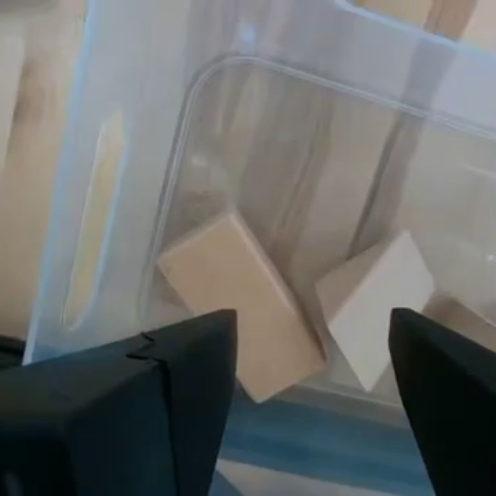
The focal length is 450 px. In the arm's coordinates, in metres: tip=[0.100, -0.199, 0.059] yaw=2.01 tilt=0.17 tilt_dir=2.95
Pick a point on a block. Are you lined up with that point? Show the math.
Block: pixel (218, 269)
Spot straight below the gripper: (280, 262)
Gap right in the picture ~ -0.024 m
Gap up in the picture ~ 0.005 m
Picture right, in the arm's axes = (cos(yaw), sin(yaw)) = (cos(2.01), sin(2.01)) = (-0.425, 0.905)
Picture up, in the arm's axes = (-sin(yaw), cos(yaw)) = (-0.905, -0.425)
Move = gap right * picture right + gap up * picture up = -0.024 * (-0.425, 0.905) + 0.005 * (-0.905, -0.425) = (0.006, -0.024) m
Goal = tip + move = (0.100, -0.199) + (0.006, -0.024) = (0.106, -0.223) m
Length of the move = sqrt(0.006**2 + (-0.024)**2) = 0.025 m
Lined up (within 0.02 m)? 0.025 >= 0.02, so no
